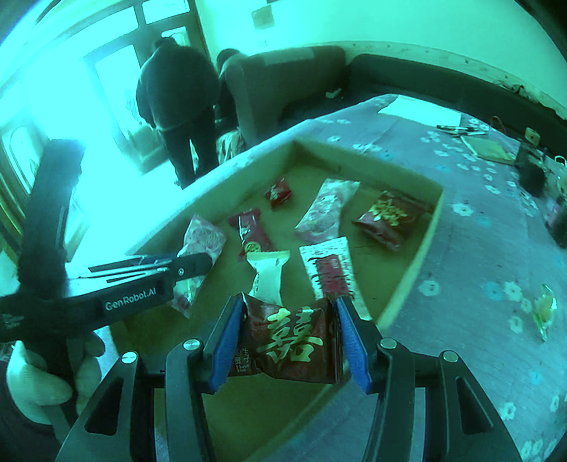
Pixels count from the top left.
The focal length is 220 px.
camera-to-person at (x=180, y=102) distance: 106 cm.
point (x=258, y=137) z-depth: 131 cm.
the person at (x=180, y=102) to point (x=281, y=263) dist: 134 cm.
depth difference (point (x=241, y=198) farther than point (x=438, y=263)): 10 cm.
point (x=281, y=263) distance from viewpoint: 17 cm.
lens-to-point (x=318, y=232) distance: 19 cm.
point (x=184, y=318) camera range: 17 cm.
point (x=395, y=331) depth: 13 cm.
